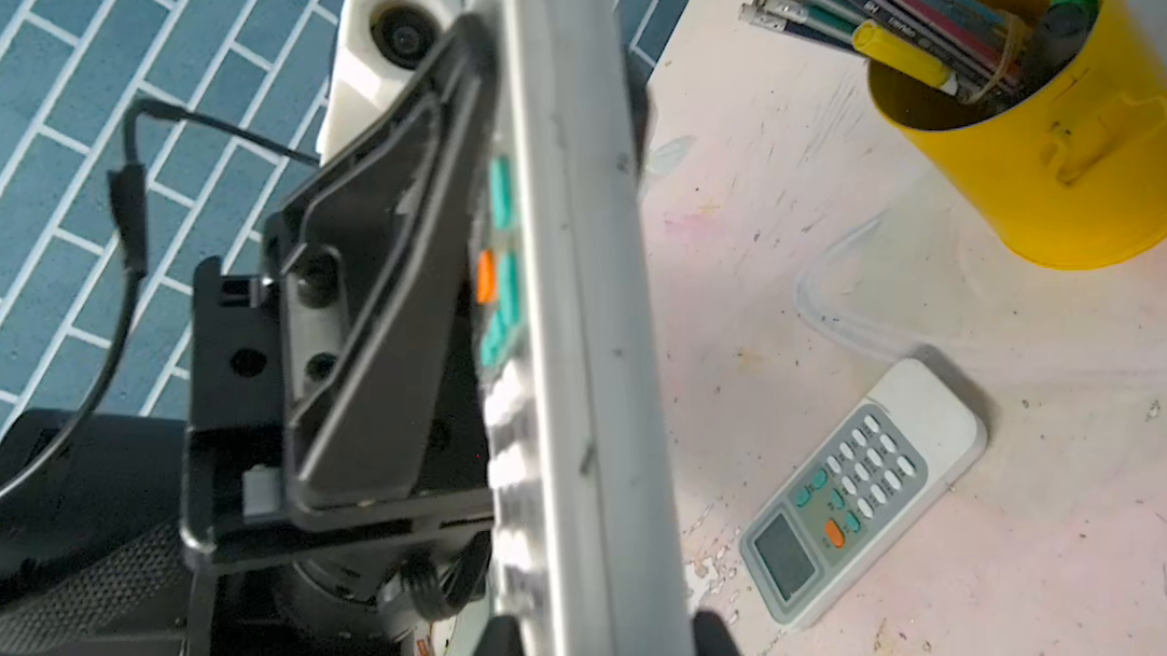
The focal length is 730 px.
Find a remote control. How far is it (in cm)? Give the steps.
Pixel: (904, 443)
Edge pixels: (759, 593), (953, 393)
Apparent size = √((953 − 759)² + (593 − 393)²) = 279 px
Real size ≈ 13.4 cm
Depth = focal length × real size / apparent size = 730 × 13.4 / 279 = 35.1 cm
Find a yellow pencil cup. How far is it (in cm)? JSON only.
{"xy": [1084, 169], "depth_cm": 28.2}
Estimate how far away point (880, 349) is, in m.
0.40
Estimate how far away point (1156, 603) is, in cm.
26.5
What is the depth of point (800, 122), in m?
0.53
